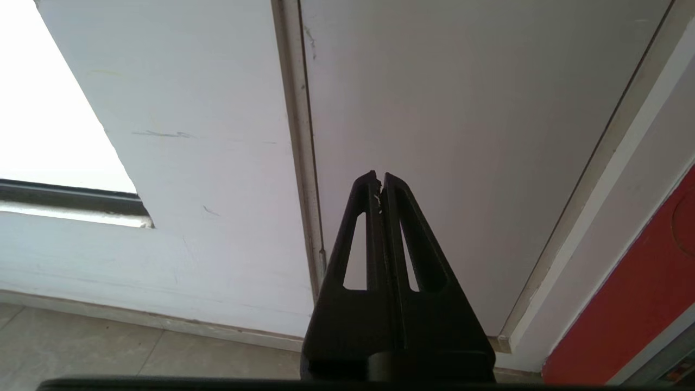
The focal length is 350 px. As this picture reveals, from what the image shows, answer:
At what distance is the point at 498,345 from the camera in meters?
1.010

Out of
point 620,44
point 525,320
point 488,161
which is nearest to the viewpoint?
point 620,44

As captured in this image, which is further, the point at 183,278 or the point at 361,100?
the point at 183,278

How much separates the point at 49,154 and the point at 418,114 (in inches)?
37.29

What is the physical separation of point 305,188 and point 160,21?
388 mm

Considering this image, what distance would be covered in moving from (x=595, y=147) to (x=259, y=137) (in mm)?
590

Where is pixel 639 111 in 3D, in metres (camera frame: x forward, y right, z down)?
(0.541, 0.443, -0.137)

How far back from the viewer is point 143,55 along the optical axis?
23.42 inches

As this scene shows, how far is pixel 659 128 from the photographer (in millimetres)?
528

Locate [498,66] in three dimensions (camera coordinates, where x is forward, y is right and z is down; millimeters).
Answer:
(539, 227, -204)

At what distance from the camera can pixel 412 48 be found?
544mm

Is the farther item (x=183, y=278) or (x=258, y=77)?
(x=183, y=278)

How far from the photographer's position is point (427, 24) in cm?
51.8

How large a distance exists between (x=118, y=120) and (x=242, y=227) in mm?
335

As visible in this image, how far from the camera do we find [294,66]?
1.956 feet

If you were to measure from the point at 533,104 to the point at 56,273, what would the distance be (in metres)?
1.471

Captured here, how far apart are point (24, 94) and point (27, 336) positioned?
3.192 feet

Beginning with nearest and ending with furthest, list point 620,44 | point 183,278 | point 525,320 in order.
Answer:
point 620,44 < point 525,320 < point 183,278

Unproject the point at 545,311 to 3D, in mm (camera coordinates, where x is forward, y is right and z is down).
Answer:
(855, 473, 268)

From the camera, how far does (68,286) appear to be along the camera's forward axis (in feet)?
4.017

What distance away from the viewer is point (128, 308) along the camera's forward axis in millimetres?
1253

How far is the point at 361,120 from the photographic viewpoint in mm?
639

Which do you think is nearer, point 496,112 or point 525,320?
point 496,112
